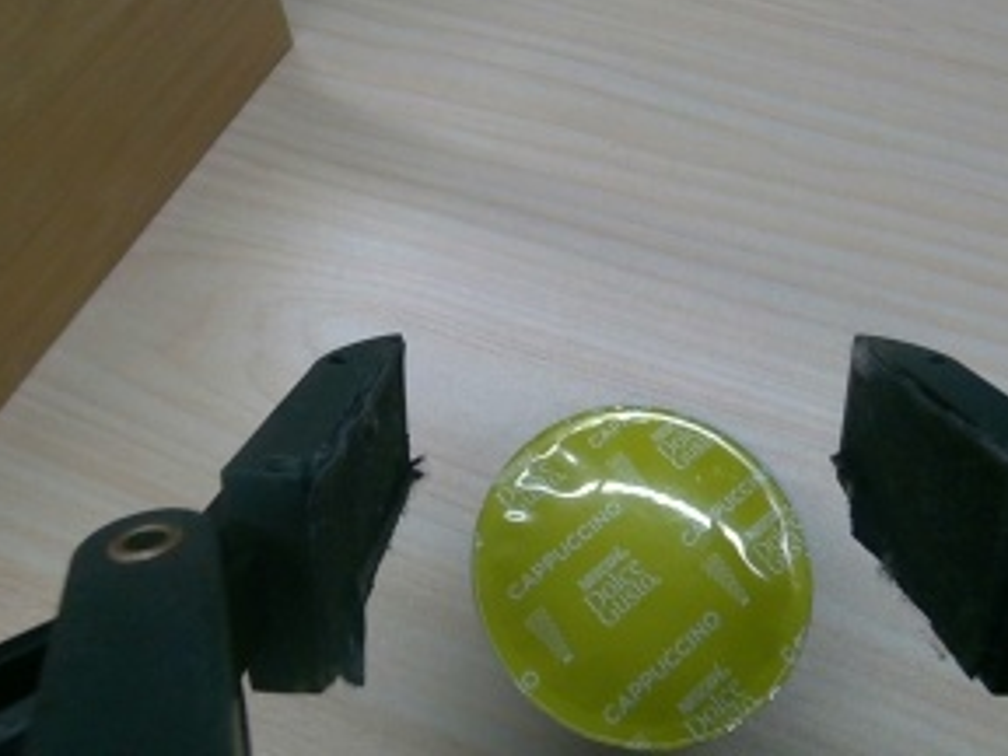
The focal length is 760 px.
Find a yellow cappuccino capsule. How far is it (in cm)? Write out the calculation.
Pixel: (638, 551)
Edge pixels: (518, 455), (765, 702)
Size in pixels = sqrt((765 - 518)^2 + (702 - 455)^2) = 349 px
Physical size: about 5.2 cm
Depth = focal length * physical size / size in pixels = 760 * 5.2 / 349 = 11.3 cm
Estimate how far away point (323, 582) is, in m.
0.06
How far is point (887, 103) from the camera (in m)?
0.23
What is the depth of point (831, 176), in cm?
21.1
